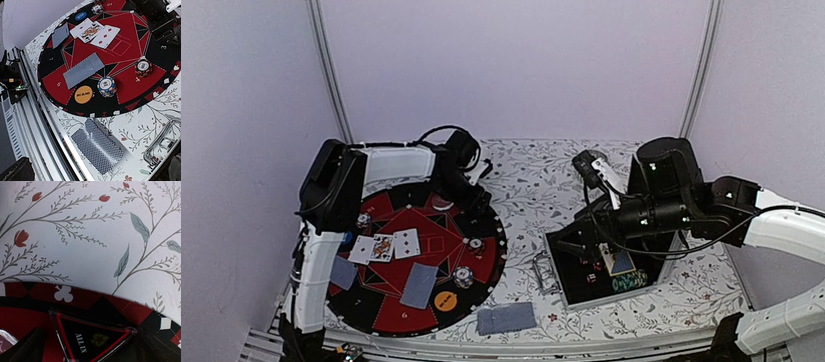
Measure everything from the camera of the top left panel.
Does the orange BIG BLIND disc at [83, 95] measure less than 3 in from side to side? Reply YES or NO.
YES

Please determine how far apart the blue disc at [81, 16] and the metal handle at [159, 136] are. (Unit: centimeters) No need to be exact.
50 cm

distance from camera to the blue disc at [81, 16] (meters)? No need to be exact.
0.59 m

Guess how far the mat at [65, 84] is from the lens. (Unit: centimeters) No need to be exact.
45 cm

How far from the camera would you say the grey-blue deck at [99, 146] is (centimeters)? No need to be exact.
32 cm

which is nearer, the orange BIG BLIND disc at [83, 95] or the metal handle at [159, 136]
the metal handle

